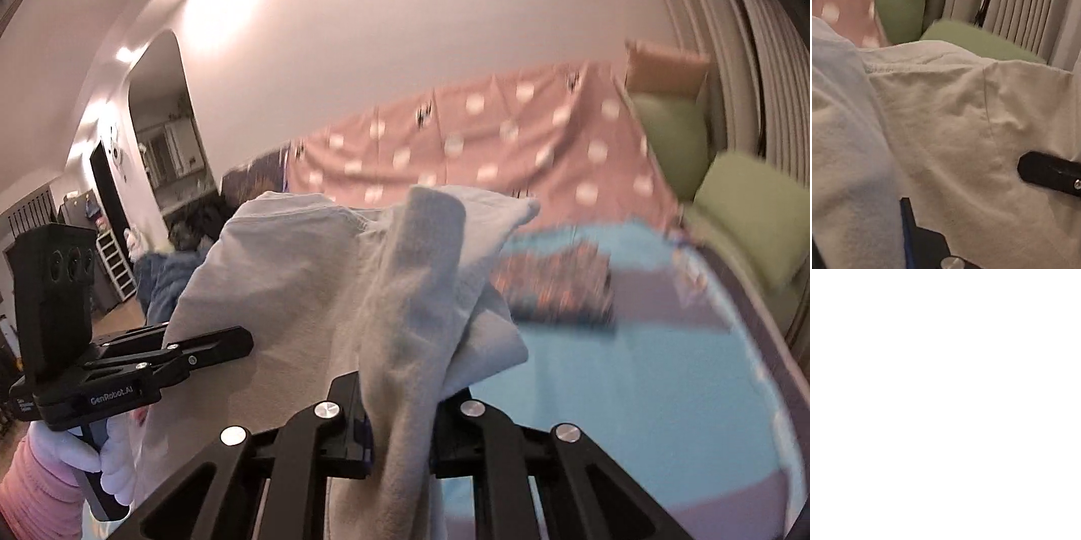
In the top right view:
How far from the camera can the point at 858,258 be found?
7.8 cm

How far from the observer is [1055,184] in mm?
171

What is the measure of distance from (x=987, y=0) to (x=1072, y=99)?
1.280 metres

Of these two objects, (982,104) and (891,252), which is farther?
(982,104)

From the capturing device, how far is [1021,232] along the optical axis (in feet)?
0.575

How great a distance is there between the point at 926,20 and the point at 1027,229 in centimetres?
152.1

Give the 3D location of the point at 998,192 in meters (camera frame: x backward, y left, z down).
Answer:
(-0.179, -0.032, 0.034)

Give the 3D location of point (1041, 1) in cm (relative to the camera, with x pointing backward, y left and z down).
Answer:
(-114.0, -41.7, -53.1)

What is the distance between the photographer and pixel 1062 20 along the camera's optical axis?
116.1 centimetres

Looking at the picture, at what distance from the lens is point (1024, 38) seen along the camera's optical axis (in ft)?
4.050

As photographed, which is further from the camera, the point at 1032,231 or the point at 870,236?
the point at 1032,231

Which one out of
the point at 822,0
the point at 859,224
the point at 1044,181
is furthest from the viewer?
the point at 822,0

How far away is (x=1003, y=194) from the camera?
0.179 m

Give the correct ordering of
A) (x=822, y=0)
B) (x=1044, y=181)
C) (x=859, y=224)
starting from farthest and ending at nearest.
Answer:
(x=822, y=0)
(x=1044, y=181)
(x=859, y=224)

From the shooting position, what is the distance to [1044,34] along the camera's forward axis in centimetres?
117.6

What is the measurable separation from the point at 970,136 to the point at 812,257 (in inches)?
4.94

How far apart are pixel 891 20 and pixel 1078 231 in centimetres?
125.4

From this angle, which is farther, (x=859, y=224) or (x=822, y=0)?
(x=822, y=0)

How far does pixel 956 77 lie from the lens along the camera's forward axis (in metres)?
0.195

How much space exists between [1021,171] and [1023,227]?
1.33 inches

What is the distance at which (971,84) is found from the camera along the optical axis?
0.193 m

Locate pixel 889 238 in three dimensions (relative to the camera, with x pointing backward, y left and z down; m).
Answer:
(-0.087, 0.016, 0.032)
